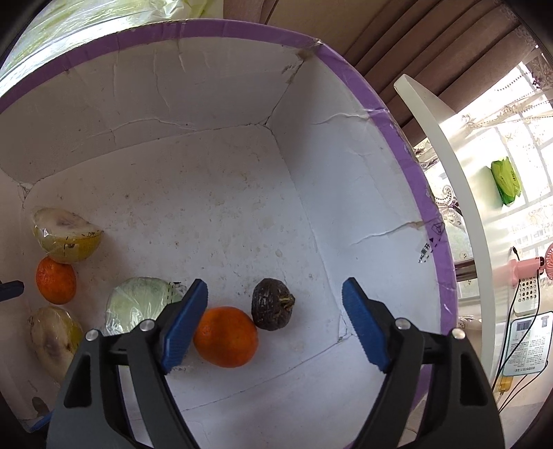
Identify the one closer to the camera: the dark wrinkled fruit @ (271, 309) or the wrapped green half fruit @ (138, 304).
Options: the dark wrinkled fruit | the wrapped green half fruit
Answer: the wrapped green half fruit
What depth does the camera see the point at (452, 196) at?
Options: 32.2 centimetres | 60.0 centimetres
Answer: 60.0 centimetres
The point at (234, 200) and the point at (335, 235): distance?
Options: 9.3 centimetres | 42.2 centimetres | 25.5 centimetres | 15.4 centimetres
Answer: 9.3 centimetres
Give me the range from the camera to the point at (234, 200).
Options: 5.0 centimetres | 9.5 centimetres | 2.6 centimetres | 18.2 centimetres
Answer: 18.2 centimetres
